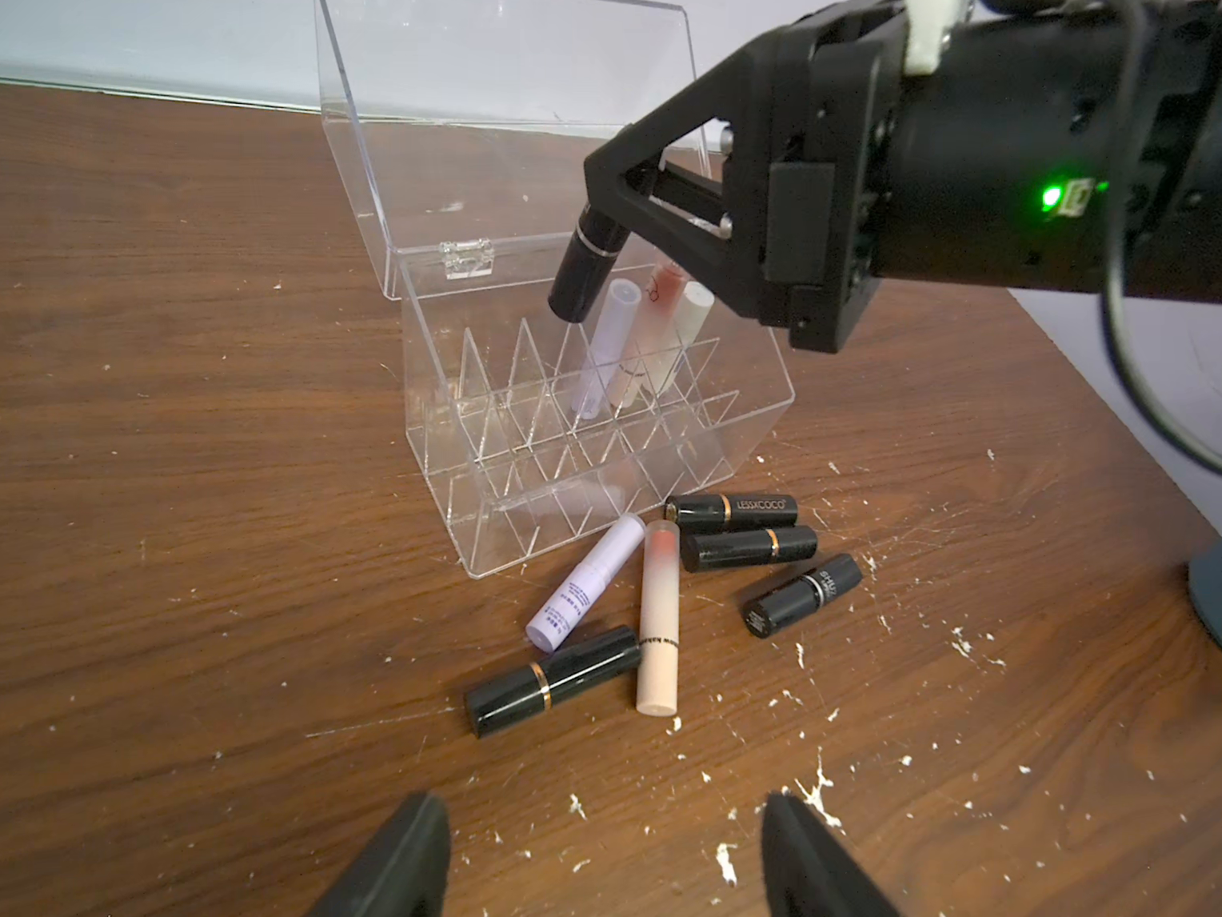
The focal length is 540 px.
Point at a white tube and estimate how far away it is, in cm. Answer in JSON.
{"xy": [562, 612], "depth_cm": 24.8}
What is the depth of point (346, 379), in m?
0.298
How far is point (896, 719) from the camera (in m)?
0.293
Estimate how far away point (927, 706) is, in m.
0.304
